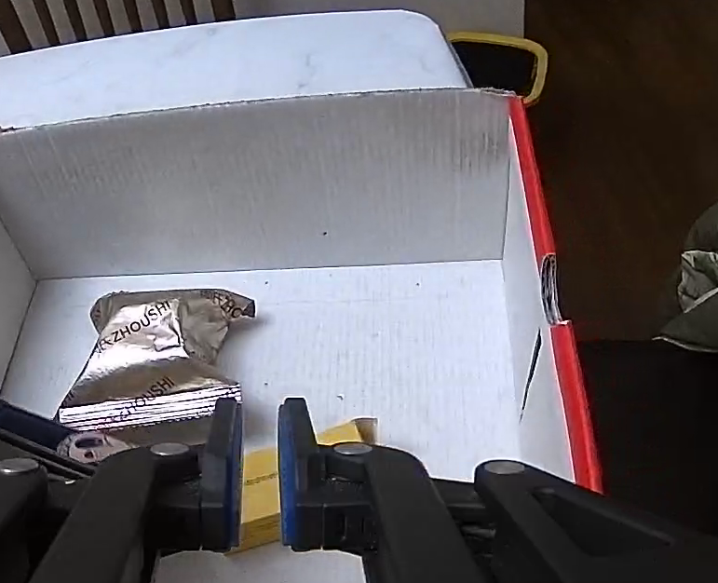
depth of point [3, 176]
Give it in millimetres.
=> Close to 323 millimetres.
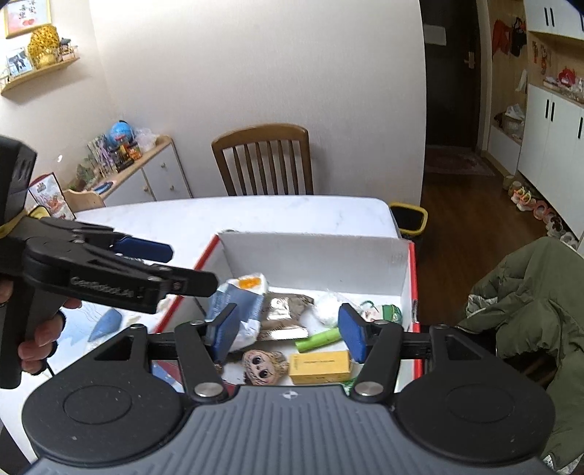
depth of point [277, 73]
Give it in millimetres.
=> Close to 1028 millimetres.
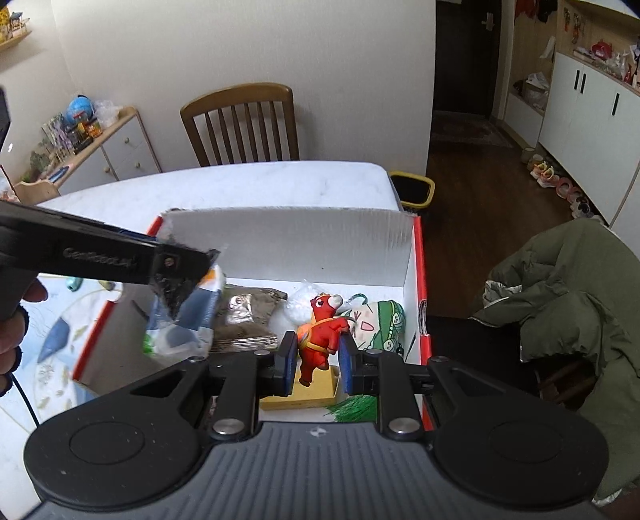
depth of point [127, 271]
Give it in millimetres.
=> Close to 111 millimetres.
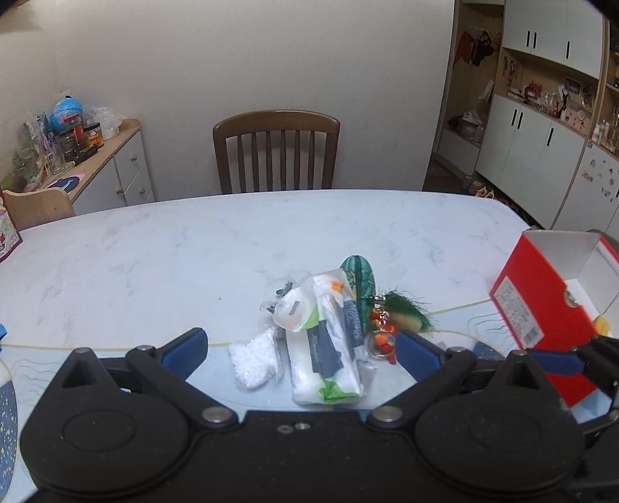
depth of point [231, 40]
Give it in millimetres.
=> Close to 759 millimetres.
